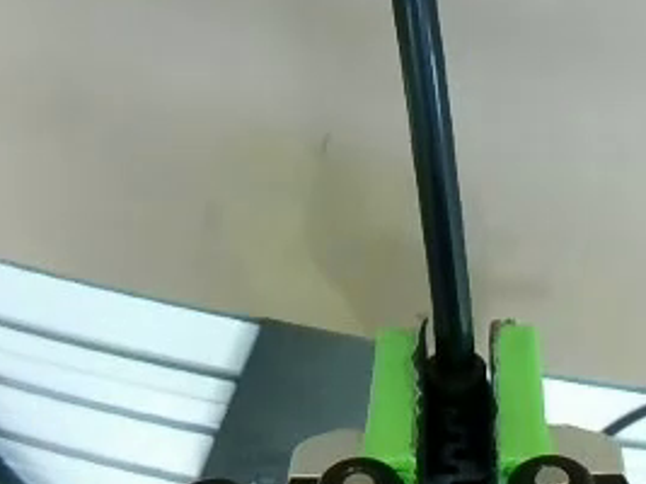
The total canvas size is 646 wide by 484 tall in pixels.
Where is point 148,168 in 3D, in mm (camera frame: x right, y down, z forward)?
(-41, -16, 201)

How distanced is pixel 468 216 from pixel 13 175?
10.9 cm

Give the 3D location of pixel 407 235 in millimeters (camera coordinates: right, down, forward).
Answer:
(20, -1, 206)

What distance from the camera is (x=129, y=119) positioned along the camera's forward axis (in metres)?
0.198

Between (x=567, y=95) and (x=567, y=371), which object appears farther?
(x=567, y=371)

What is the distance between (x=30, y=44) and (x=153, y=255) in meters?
0.057

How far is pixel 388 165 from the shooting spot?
0.200m

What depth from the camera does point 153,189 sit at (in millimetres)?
203

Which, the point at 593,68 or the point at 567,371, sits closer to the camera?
the point at 593,68

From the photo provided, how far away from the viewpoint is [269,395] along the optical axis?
37.3 centimetres

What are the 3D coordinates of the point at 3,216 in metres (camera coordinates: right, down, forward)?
(-0.078, -0.005, 0.206)

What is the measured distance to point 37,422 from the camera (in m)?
0.390

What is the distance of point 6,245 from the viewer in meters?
0.208

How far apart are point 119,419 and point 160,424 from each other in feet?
0.062

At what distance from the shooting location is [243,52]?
0.192 meters

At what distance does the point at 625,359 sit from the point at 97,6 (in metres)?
0.155

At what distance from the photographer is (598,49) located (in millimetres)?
190

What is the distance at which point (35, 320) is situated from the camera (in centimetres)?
37.2

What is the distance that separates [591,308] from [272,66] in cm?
9.8

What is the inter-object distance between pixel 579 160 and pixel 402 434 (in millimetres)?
105
